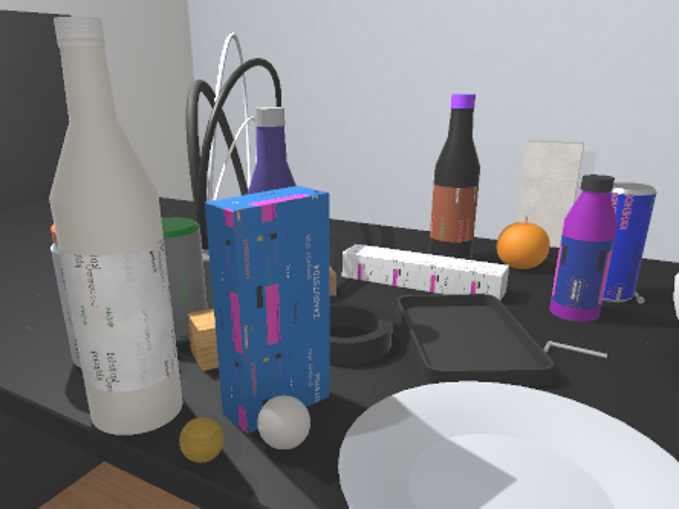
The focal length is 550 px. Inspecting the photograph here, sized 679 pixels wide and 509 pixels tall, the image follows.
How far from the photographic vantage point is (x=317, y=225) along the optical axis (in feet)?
1.386

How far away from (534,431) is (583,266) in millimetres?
252

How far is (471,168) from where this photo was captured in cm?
75.9

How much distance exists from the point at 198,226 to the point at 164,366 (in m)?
0.182

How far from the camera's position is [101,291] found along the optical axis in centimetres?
38.1

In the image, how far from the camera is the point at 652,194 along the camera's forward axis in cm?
64.9

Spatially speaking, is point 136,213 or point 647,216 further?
point 647,216

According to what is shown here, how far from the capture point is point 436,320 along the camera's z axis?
2.059 feet

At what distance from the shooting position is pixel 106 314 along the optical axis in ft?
1.269

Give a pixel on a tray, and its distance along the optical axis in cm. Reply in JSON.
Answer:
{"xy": [470, 341], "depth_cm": 57.8}

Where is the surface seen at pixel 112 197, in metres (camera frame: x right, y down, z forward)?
(-0.154, -0.038, 0.367)

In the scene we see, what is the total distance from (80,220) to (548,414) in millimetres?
374

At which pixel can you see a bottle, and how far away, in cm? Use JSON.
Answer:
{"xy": [584, 251], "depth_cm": 61.2}

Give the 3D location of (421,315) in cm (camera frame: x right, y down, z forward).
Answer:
(9.2, 7.1, 63.9)

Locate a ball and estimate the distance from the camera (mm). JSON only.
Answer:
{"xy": [201, 439], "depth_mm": 376}

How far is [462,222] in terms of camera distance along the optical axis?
0.778 metres

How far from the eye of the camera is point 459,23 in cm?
273.7

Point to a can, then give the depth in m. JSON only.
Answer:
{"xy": [627, 237], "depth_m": 0.660}

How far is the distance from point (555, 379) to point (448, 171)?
336 mm
